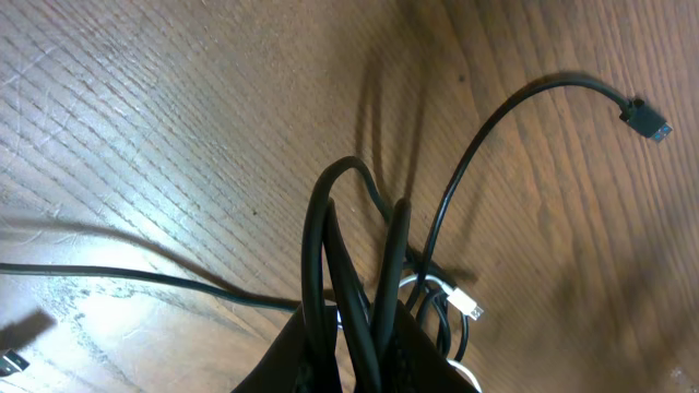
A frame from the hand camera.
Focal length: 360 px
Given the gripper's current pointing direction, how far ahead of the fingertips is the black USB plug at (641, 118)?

15.7 centimetres in the pointing direction.

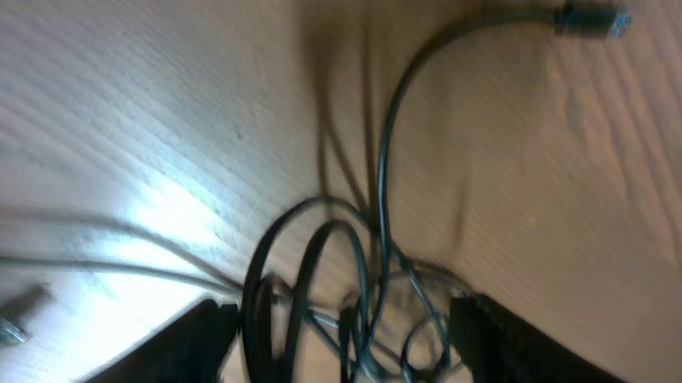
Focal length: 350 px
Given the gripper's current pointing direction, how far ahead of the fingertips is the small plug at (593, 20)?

13.0 centimetres in the pointing direction.

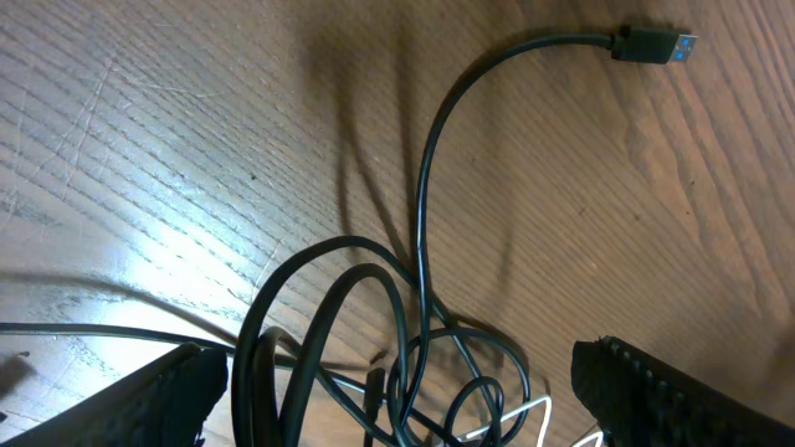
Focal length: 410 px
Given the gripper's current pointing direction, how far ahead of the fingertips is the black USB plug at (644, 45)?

13.2 centimetres in the pointing direction.

